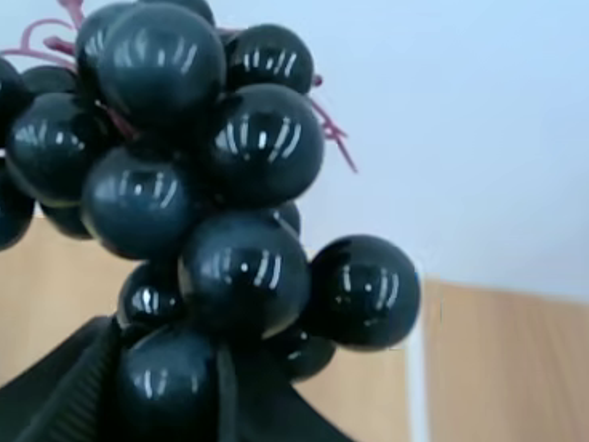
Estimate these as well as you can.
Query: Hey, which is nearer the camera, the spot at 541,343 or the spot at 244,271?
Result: The spot at 244,271
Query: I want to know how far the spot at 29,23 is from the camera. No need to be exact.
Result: About 12in
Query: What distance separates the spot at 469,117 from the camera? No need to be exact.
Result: About 14in
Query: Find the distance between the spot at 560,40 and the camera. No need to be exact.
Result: About 12in
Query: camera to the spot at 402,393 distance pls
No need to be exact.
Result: About 19in
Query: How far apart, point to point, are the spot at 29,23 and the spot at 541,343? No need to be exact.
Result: About 17in
